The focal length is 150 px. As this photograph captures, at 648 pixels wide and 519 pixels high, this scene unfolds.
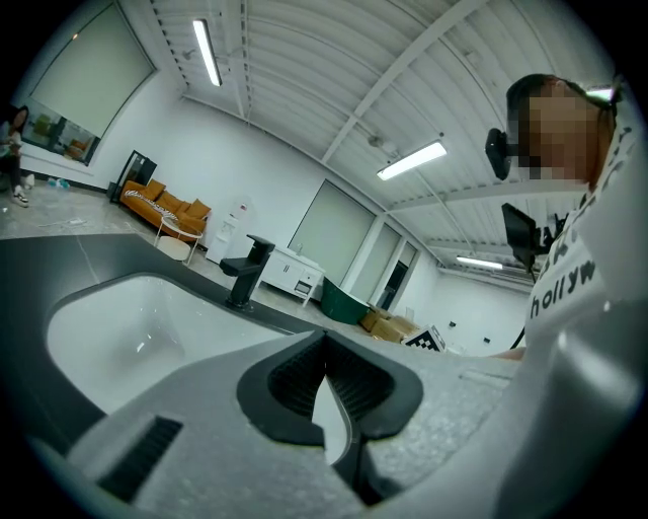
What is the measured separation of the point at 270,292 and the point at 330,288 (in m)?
1.129

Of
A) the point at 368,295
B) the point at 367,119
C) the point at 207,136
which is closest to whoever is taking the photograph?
the point at 367,119

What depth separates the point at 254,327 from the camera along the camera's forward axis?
1.122 ft

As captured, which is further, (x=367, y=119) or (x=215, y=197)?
(x=215, y=197)

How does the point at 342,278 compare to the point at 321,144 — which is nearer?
the point at 321,144

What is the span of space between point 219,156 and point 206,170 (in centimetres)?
39.5

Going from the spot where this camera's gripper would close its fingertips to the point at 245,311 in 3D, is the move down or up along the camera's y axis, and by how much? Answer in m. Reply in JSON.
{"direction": "down", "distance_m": 0.087}

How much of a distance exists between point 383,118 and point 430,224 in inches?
108.55

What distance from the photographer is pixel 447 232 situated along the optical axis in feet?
10.375

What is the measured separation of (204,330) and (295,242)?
9.839ft

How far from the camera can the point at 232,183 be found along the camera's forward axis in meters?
2.624

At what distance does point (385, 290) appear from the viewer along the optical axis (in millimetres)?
4257

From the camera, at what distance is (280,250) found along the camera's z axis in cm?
256.7

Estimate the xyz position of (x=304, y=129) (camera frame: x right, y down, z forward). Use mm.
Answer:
(-385, -2405, 2399)

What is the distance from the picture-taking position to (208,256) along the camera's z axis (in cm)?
238.1

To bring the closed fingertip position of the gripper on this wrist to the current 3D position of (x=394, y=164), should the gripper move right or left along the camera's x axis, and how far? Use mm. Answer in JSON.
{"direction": "right", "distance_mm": 986}

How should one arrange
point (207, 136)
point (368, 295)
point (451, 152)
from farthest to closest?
point (368, 295)
point (207, 136)
point (451, 152)

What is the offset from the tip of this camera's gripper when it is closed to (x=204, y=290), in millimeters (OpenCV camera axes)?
(-316, 34, 217)

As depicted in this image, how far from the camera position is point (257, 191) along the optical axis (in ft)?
9.201

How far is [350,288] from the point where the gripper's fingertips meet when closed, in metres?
3.701

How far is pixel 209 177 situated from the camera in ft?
8.030

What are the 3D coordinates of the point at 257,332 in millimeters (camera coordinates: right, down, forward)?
(-167, 192, 342)

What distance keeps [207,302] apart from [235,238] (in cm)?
292.5

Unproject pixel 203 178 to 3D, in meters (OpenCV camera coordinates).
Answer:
(-2.447, -1.557, 2.409)

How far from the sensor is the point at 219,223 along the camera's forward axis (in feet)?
8.693

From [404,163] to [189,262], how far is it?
134.09 inches

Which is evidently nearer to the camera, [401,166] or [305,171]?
[401,166]
